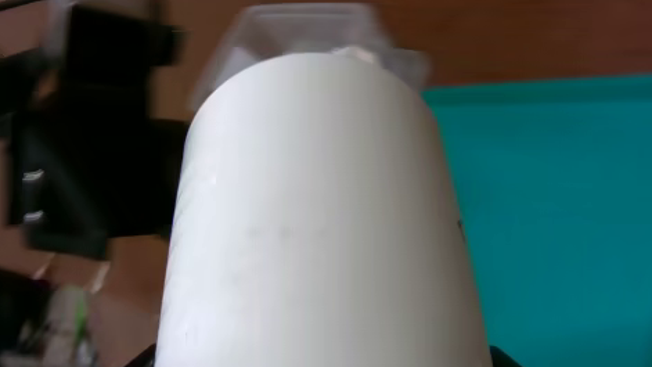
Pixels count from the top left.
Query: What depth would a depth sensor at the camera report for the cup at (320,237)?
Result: Roughly 7.4 cm
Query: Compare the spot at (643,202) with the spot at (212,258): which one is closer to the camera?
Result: The spot at (212,258)
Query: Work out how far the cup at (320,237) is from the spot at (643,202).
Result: Roughly 35.3 cm
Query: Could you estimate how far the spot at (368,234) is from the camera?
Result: Roughly 7.6 cm
